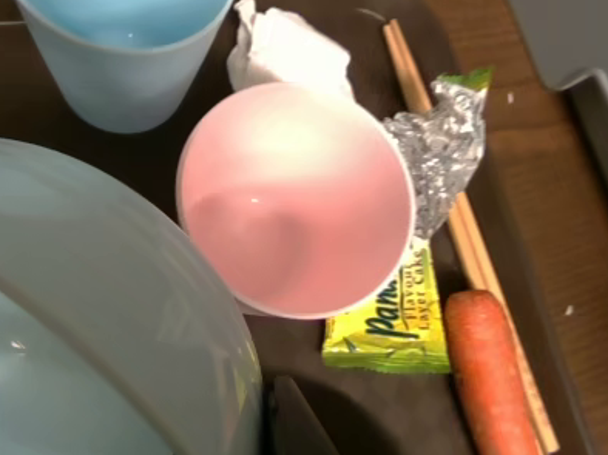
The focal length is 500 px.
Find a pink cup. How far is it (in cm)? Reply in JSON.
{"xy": [273, 138], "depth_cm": 18.1}
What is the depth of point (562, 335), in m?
0.265
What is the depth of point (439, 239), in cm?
25.7
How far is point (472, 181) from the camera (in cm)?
27.1
